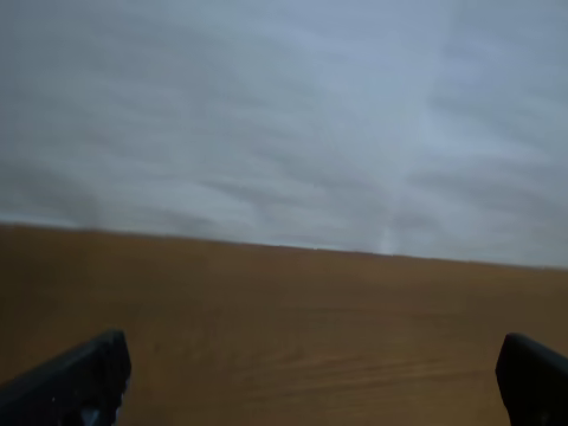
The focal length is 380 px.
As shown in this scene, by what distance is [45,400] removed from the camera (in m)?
0.073

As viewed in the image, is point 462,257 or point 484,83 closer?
point 484,83

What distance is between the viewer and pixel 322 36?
0.577m

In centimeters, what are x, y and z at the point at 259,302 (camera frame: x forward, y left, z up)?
(58.5, 3.5, -13.5)

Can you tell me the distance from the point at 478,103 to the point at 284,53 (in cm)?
33.5

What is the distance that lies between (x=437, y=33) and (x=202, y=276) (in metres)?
0.531

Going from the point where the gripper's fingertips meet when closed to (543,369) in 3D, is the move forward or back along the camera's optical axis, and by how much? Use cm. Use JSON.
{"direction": "back", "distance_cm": 2.3}

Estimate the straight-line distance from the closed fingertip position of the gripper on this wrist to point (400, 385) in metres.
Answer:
0.437

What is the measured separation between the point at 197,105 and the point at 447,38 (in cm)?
40.8

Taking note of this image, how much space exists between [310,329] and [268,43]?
16.85 inches

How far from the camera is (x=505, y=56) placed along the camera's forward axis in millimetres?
592

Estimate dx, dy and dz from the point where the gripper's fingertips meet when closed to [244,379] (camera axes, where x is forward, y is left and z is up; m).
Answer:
(0.361, 0.053, -0.161)

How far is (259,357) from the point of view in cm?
48.8

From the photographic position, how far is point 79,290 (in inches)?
22.36

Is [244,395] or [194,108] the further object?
[194,108]

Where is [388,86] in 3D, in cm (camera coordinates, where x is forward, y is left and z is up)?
(61.2, -17.1, 20.4)

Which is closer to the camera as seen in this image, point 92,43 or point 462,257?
point 92,43

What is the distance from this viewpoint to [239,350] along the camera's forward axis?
496 mm

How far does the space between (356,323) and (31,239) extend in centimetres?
55.5

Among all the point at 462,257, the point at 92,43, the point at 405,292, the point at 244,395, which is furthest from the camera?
the point at 462,257

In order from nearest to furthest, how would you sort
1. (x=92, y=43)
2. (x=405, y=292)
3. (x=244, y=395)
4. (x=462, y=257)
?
(x=244, y=395) < (x=92, y=43) < (x=405, y=292) < (x=462, y=257)

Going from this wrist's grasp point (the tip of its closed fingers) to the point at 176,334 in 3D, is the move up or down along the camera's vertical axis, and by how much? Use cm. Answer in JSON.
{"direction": "down", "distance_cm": 12.3}

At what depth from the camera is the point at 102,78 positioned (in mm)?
601

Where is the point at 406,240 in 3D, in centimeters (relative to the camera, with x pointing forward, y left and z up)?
(74.4, -24.3, -5.5)

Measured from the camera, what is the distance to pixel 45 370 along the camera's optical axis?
0.252 ft

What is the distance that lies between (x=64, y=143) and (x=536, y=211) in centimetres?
86.5

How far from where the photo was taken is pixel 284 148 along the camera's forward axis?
0.654 metres
